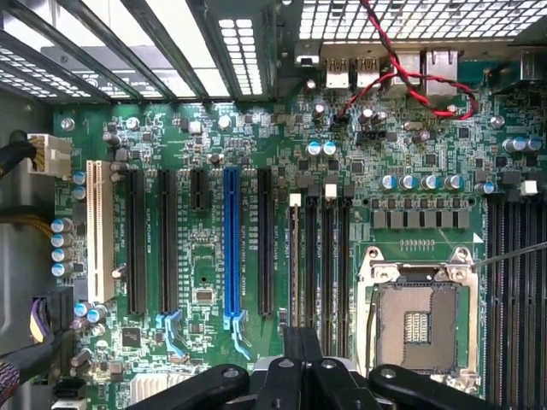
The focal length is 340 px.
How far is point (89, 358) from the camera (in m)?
0.215
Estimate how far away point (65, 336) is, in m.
0.203
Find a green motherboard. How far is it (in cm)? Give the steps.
Position in the image: (244, 234)
Opposite edges: (72, 256), (487, 240)
Span in pixels = sqrt((487 - 72)**2 + (256 - 240)**2) = 415 px
Physical span ~ 26.4 cm
Depth = focal length * physical span / span in pixels = 340 * 26.4 / 415 = 21.6 cm
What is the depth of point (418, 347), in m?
0.211
